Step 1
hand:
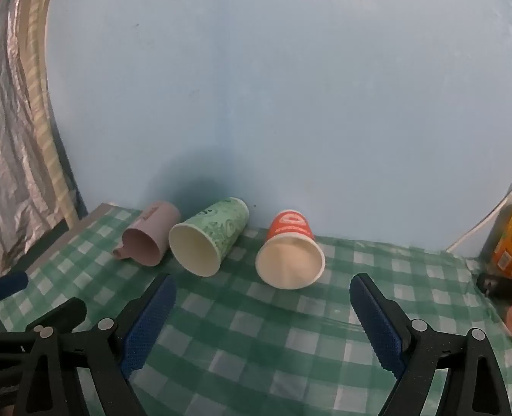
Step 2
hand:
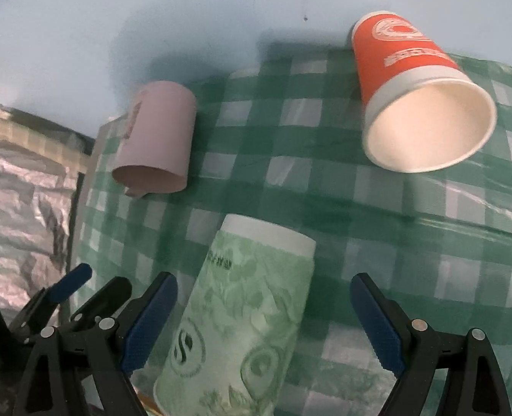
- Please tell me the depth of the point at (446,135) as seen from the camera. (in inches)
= 5
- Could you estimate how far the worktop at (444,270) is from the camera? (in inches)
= 5
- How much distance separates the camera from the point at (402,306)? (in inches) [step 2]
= 5
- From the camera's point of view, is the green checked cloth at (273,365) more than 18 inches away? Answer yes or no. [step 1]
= No
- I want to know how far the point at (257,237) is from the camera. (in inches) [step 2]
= 5
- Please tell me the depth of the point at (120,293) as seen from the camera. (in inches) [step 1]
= 11
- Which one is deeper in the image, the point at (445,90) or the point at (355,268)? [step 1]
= point at (355,268)
